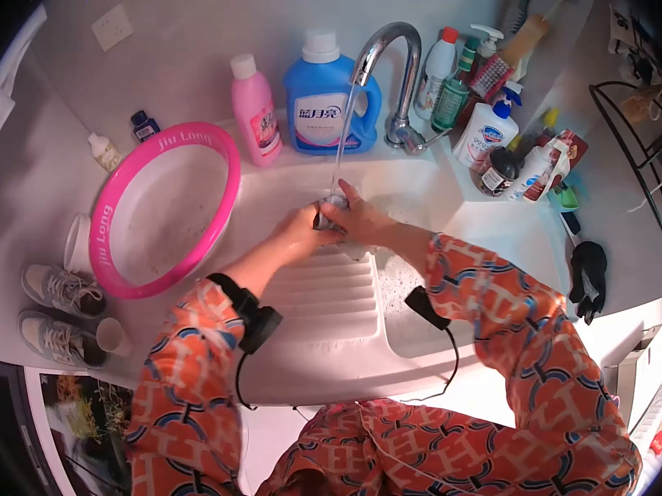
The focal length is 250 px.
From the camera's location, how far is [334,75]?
0.344 meters

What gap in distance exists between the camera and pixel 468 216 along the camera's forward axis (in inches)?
19.62

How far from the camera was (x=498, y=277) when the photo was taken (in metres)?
0.223

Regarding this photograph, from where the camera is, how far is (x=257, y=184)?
495 millimetres

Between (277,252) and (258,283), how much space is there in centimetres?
4.9

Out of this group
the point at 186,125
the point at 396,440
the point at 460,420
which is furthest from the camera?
the point at 186,125

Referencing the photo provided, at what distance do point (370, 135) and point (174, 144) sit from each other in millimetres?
415

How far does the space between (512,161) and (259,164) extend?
1.624 feet

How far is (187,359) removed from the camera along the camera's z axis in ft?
0.637

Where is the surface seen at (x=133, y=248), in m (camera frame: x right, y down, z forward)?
(-0.422, -0.003, 0.422)

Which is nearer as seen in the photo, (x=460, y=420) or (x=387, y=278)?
(x=460, y=420)

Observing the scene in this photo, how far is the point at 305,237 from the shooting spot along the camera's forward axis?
1.167 ft

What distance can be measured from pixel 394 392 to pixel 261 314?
0.249m

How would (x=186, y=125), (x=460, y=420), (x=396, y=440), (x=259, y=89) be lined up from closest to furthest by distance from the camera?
(x=460, y=420) < (x=396, y=440) < (x=259, y=89) < (x=186, y=125)

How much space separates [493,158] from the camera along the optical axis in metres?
0.356

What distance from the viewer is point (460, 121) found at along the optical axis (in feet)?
1.486

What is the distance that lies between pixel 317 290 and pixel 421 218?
33.1cm

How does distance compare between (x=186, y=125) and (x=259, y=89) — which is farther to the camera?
(x=186, y=125)

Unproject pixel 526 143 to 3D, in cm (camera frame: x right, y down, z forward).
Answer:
(39.7, -21.8, 37.0)

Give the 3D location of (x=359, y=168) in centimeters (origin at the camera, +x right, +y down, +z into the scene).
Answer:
(6.0, -16.9, 51.5)

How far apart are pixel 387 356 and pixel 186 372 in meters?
0.298

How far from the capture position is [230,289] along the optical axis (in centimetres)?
26.8
